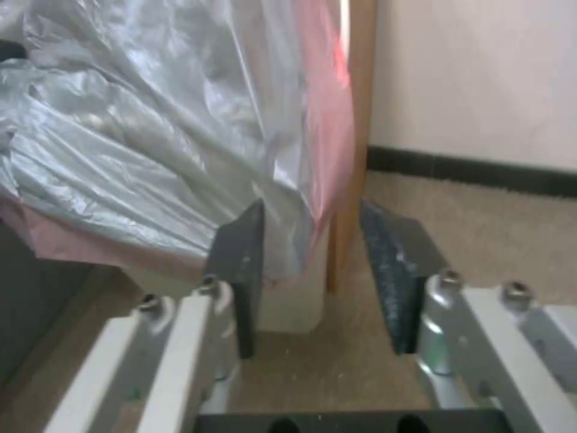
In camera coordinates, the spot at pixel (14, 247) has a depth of 37.0 centimetres.
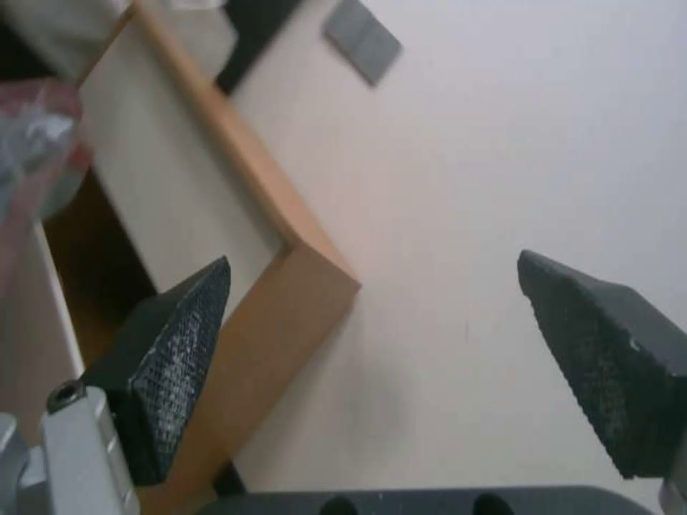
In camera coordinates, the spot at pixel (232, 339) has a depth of 41.1 centimetres.
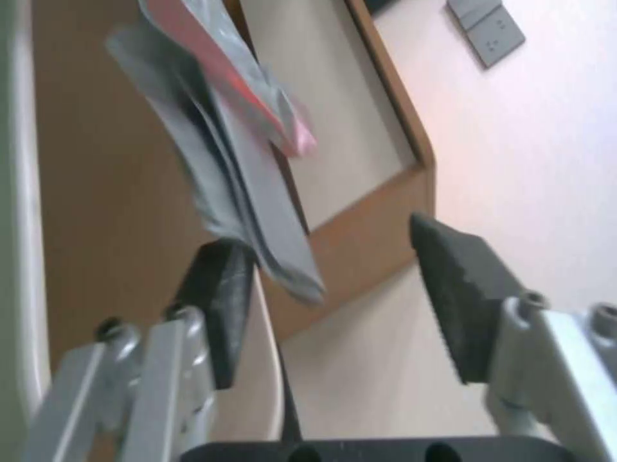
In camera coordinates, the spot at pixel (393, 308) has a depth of 66.3 centimetres.
